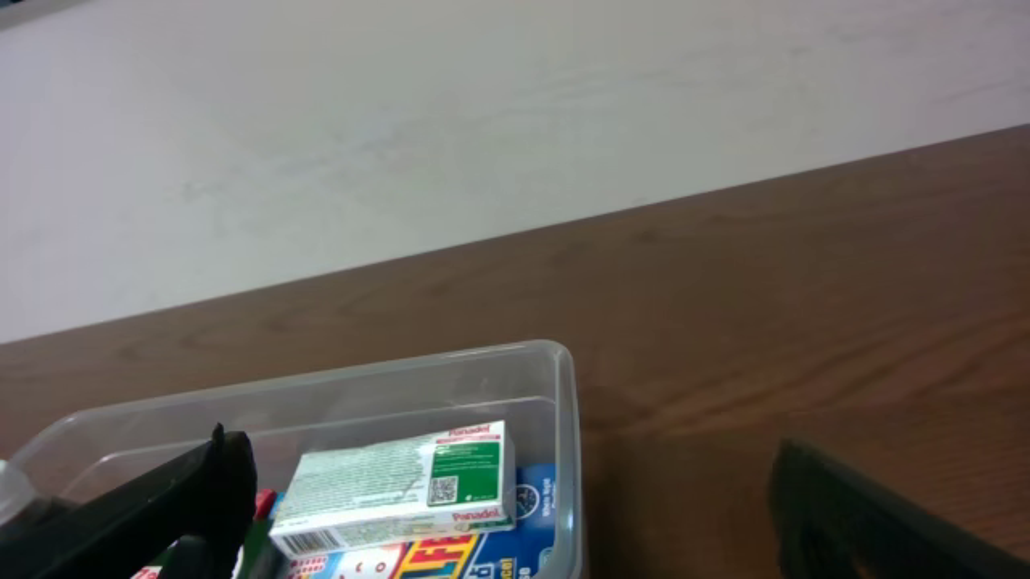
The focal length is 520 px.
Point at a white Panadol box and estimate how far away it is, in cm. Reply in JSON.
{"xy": [420, 488], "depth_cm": 24.8}
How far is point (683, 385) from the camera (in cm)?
34.5
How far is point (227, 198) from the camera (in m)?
0.624
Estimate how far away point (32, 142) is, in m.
0.606
